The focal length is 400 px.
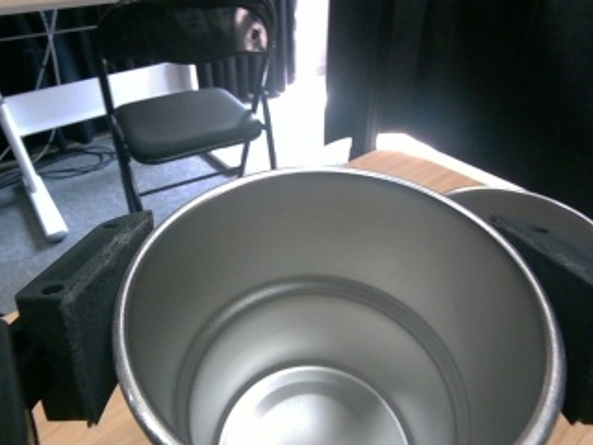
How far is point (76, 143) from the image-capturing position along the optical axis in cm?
190.4

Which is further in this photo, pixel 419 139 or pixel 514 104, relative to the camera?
pixel 419 139

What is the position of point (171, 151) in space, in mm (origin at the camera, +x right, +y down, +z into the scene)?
(-322, -183, 1022)

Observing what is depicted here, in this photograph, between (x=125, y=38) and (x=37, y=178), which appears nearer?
(x=125, y=38)

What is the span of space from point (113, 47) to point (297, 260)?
913 mm

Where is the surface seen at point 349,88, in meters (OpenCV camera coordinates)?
(0.194, -0.496, 1.494)

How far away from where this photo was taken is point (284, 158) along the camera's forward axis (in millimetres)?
1829

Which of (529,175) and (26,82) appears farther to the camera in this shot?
(26,82)

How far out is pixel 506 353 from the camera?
75 mm

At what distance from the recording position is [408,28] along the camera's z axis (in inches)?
55.37

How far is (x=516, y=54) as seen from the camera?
124.5 cm

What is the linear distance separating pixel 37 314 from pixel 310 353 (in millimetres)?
71

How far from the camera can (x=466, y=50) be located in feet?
4.492

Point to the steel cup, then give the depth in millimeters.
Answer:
(341, 316), 108 millimeters

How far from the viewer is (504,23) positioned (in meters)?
1.243

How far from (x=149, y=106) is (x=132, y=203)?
12.71 inches

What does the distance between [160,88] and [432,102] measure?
3.694 feet

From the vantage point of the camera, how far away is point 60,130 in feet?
5.905
